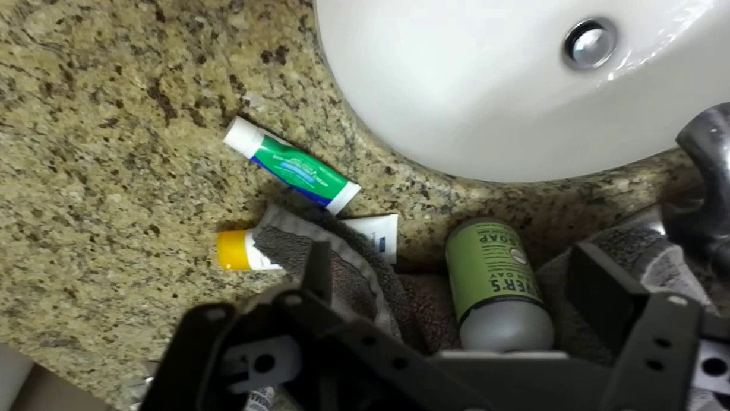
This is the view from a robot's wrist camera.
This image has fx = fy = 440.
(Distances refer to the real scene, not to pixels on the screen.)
How far is the spot at <332, 375> located from the spot at <183, 137>? -> around 30.7 centimetres
How far is the spot at <53, 354> located from the spot at <70, 266>? -> around 17.7 centimetres
How far is the spot at <236, 167> located from the spot at <609, 304>? -> around 30.7 centimetres
